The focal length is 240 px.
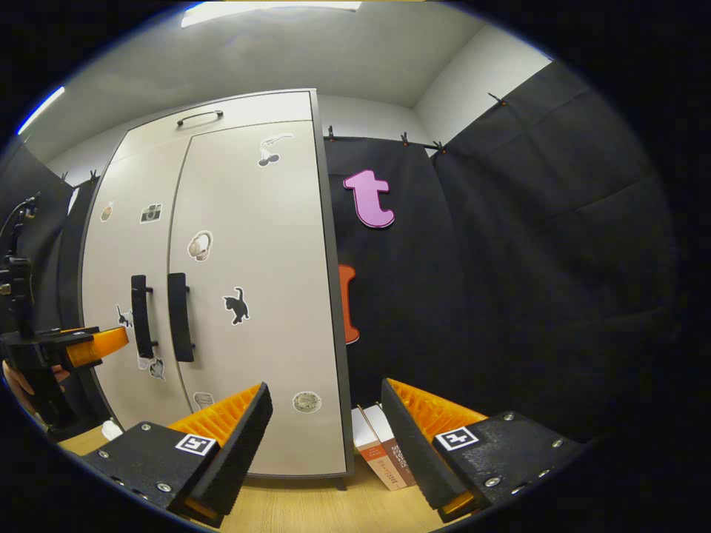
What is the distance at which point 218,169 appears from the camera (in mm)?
340

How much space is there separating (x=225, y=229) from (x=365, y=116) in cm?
189.1

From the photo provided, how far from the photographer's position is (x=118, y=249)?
0.891ft

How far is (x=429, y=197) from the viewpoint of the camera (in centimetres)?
96.4

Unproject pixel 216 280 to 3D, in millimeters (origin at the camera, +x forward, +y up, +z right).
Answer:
(307, -23, -205)

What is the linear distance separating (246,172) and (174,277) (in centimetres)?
23.3

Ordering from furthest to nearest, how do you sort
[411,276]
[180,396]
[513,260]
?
1. [411,276]
2. [513,260]
3. [180,396]

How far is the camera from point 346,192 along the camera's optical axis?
0.90 meters

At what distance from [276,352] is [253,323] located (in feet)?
0.19

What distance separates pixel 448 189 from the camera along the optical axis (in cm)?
98.2

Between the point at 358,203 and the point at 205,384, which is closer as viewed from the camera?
the point at 205,384

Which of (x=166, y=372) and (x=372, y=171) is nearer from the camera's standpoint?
(x=166, y=372)

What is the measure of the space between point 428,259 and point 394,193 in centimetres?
33.7

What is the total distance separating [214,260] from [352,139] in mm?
975

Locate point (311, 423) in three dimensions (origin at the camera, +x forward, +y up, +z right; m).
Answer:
(0.300, -0.290, -0.060)

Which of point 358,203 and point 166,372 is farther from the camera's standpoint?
point 358,203

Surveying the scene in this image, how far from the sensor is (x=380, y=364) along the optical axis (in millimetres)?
789

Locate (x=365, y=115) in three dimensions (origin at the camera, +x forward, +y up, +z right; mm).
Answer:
(1609, 1427, 140)

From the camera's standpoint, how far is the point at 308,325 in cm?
32.5

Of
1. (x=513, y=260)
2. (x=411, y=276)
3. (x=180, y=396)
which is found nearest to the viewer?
(x=180, y=396)

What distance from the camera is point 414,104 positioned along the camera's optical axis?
1.74 metres

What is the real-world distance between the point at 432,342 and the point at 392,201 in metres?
0.64

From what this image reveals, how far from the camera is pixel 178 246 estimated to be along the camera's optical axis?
0.30 meters
